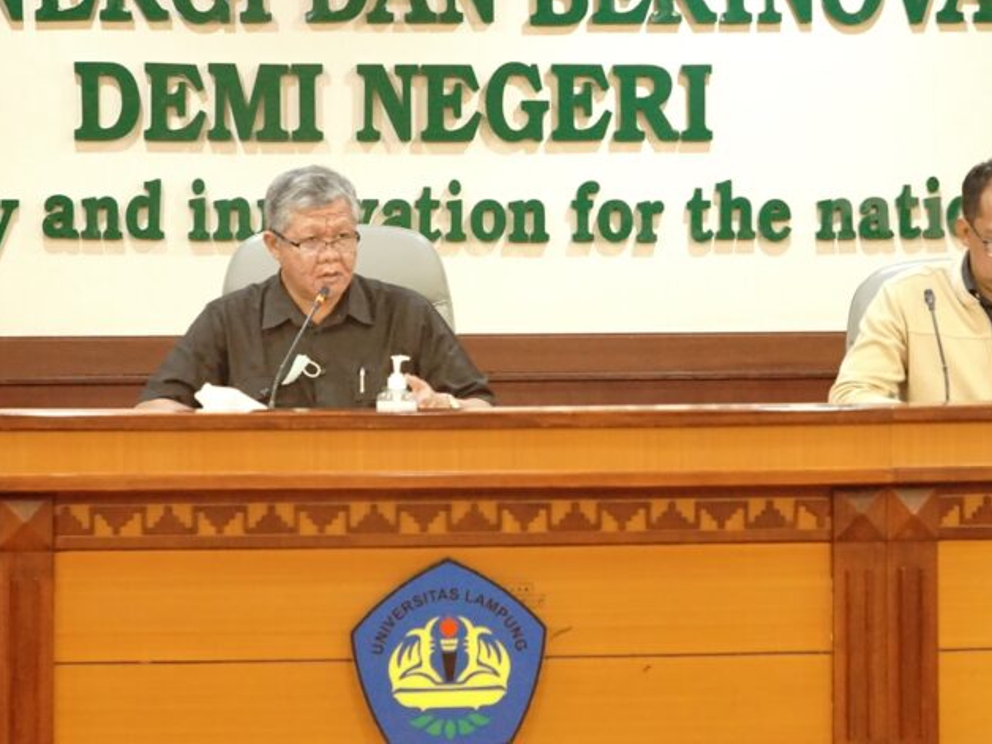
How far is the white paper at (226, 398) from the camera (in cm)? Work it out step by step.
Edges: (194, 394), (267, 408)
Real span parallel to the image plane ≈ 12.5 cm
Span in pixels = √((267 − 194)² + (408 − 394)²) = 74 px
Focal length ≈ 3530 px
Distance from the camera = focal length × real span ÷ span in pixels = 3530 × 12.5 ÷ 74 = 596.3 cm
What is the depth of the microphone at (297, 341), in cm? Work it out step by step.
Edges: (325, 287), (267, 408)
Real span parallel to the image plane ≈ 22.9 cm
Span in pixels = √((325 − 267)² + (408 − 287)²) = 134 px
Distance from the camera = focal length × real span ÷ span in pixels = 3530 × 22.9 ÷ 134 = 603.3 cm
